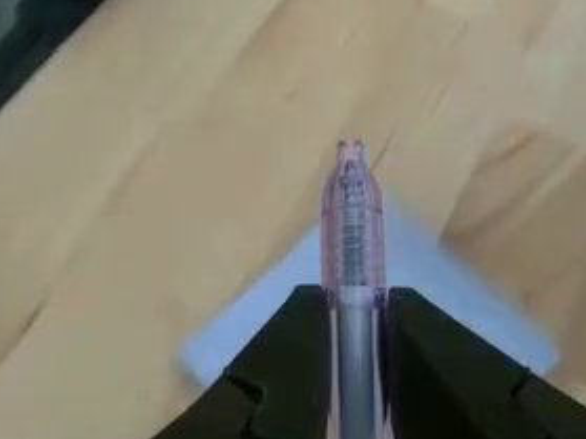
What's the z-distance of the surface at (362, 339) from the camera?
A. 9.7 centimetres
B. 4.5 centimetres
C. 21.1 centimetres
A
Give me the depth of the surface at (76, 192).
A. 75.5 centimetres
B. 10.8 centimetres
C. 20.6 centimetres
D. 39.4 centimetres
C
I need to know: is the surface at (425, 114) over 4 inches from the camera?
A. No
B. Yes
B
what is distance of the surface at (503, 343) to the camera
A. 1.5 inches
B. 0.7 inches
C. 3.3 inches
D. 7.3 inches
D
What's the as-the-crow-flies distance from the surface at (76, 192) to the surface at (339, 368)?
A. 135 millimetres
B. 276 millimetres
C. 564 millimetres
A
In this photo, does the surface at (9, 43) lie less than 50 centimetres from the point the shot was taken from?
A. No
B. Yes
B
